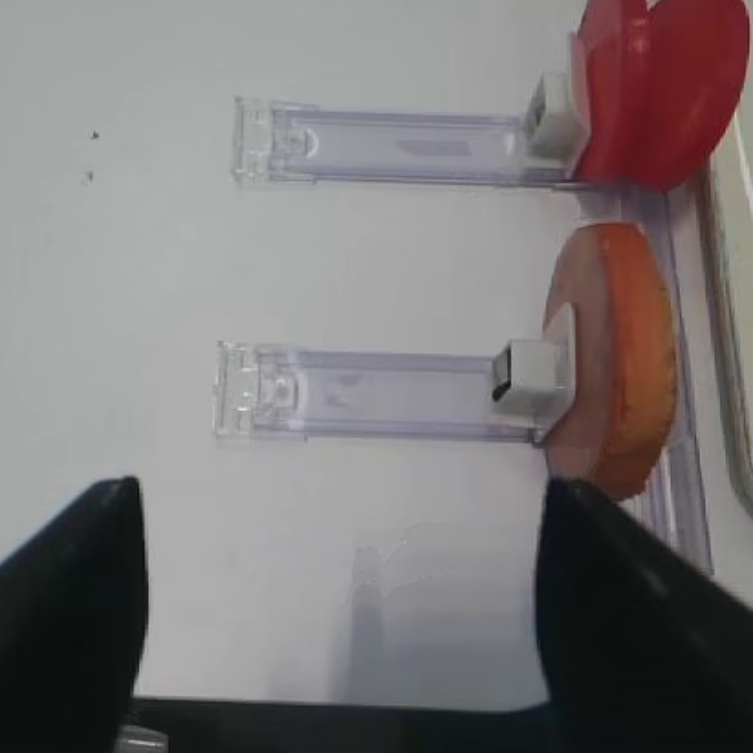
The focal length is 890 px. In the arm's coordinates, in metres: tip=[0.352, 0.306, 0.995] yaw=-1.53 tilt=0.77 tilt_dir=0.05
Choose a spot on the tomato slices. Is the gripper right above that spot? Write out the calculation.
Tomato slices: at (664, 83)
Going straight down, the gripper lands at: (344, 616)
Gap right in the image ≈ 0.124 m
Gap up in the image ≈ 0.186 m
Image right, in the arm's axes = (cos(yaw), sin(yaw)) = (cos(-1.53), sin(-1.53)) = (0.041, -0.999)
Image up, in the arm's axes = (-sin(yaw), cos(yaw)) = (0.999, 0.041)
Move = gap right × image right + gap up × image up = 0.124 × (0.041, -0.999) + 0.186 × (0.999, 0.041) = (0.191, -0.116) m
New position = tip + move = (0.352, 0.306) + (0.191, -0.116) = (0.543, 0.190) m
Distance to move = √(0.191² + (-0.116)²) = 0.223 m
Lined up (within 0.02 m)? 0.223 ≥ 0.02, so no
